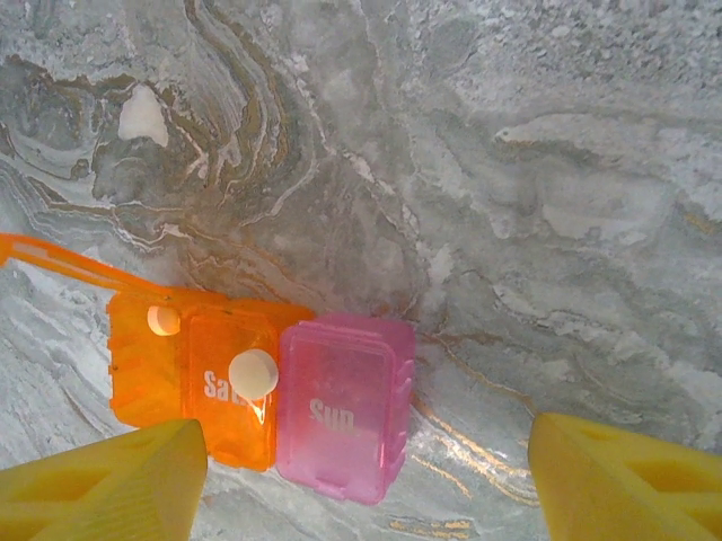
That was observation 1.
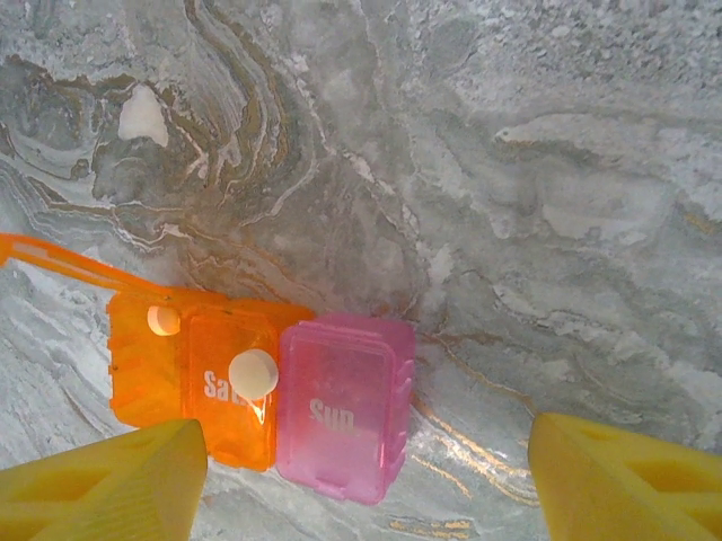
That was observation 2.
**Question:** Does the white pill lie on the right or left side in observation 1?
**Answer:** Left.

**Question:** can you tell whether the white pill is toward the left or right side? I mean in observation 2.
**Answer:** Left.

